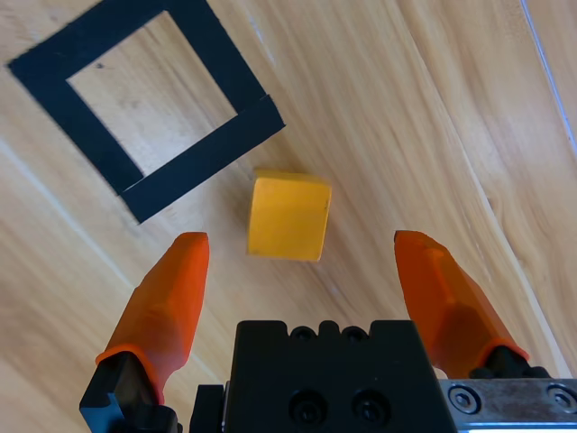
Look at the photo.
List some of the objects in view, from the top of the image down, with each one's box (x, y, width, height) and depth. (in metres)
black square tape outline: [8, 0, 277, 223]; 0.180 m
yellow cube: [248, 170, 83, 91]; 0.180 m

